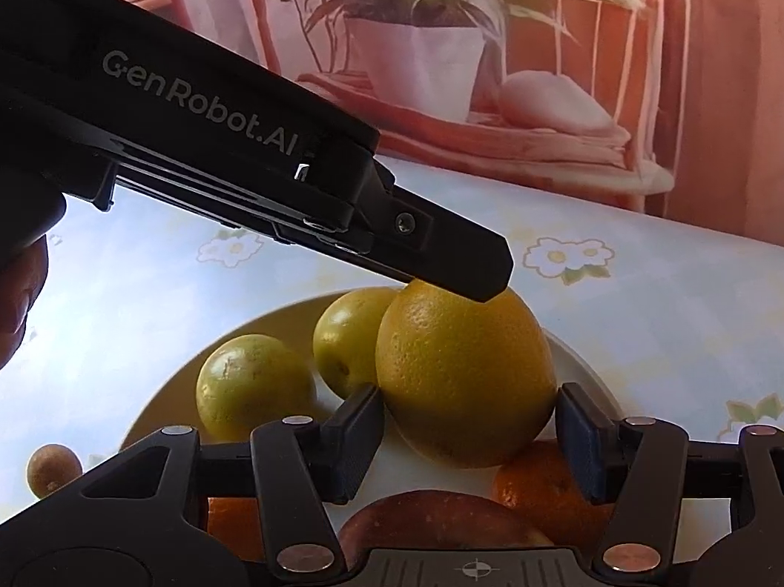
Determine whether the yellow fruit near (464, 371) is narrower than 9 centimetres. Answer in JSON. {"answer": true}
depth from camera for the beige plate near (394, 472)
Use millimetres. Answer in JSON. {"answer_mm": 191}
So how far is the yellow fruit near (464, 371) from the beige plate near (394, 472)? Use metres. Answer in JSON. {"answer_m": 0.086}
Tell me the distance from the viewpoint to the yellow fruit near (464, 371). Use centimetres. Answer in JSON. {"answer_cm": 12.7}
